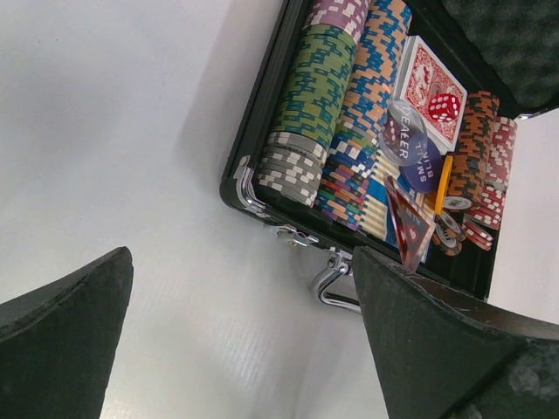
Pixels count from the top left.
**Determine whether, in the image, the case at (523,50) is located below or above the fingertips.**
Above.

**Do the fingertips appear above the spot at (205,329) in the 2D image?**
Yes.

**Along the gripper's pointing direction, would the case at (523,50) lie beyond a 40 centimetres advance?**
No.

